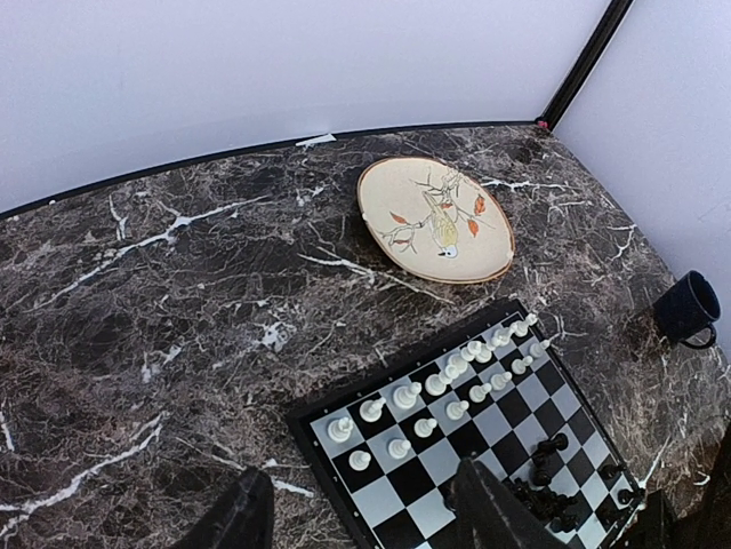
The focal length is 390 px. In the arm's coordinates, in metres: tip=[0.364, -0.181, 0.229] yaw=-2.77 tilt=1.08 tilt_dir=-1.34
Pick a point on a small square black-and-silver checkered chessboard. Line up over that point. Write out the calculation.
Small square black-and-silver checkered chessboard: pixel (390, 503)
Going straight down, the gripper lands at: (291, 511)
Offset right in the picture ≈ 0.073 m
Offset up in the picture ≈ 0.007 m
Picture right, in the arm's axes = (cos(yaw), sin(yaw)) = (cos(-2.77), sin(-2.77)) = (-0.932, -0.363)
Picture up, in the arm's axes = (-sin(yaw), cos(yaw)) = (0.363, -0.932)
Move = offset right · picture right + offset up · picture up = 0.073 · (-0.932, -0.363) + 0.007 · (0.363, -0.932) = (-0.065, -0.033) m
Target = tip + move = (0.364, -0.181) + (-0.065, -0.033) = (0.299, -0.214) m
Length of the move = √((-0.065)² + (-0.033)²) = 0.073 m
Lined up already (within 0.02 m)? 0.073 ≥ 0.02, so no
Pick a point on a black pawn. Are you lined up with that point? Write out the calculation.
Black pawn: pixel (608, 471)
Going straight down, the gripper lands at: (291, 511)
Offset right in the picture ≈ 0.312 m
Offset up in the picture ≈ 0.011 m
Picture right, in the arm's axes = (cos(yaw), sin(yaw)) = (cos(-2.77), sin(-2.77)) = (-0.932, -0.363)
Picture up, in the arm's axes = (-sin(yaw), cos(yaw)) = (0.363, -0.932)
Move = offset right · picture right + offset up · picture up = 0.312 · (-0.932, -0.363) + 0.011 · (0.363, -0.932) = (-0.287, -0.124) m
Target = tip + move = (0.364, -0.181) + (-0.287, -0.124) = (0.077, -0.305) m
Length of the move = √((-0.287)² + (-0.124)²) = 0.313 m
Lined up (within 0.02 m)? 0.313 ≥ 0.02, so no
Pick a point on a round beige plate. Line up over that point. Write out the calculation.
Round beige plate: pixel (438, 223)
Going straight down, the gripper lands at: (291, 511)
Offset right in the picture ≈ 0.148 m
Offset up in the picture ≈ 0.311 m
Picture right, in the arm's axes = (cos(yaw), sin(yaw)) = (cos(-2.77), sin(-2.77)) = (-0.932, -0.363)
Picture up, in the arm's axes = (-sin(yaw), cos(yaw)) = (0.363, -0.932)
Move = offset right · picture right + offset up · picture up = 0.148 · (-0.932, -0.363) + 0.311 · (0.363, -0.932) = (-0.025, -0.344) m
Target = tip + move = (0.364, -0.181) + (-0.025, -0.344) = (0.339, -0.525) m
Length of the move = √((-0.025)² + (-0.344)²) = 0.345 m
Lined up already (within 0.02 m)? 0.345 ≥ 0.02, so no
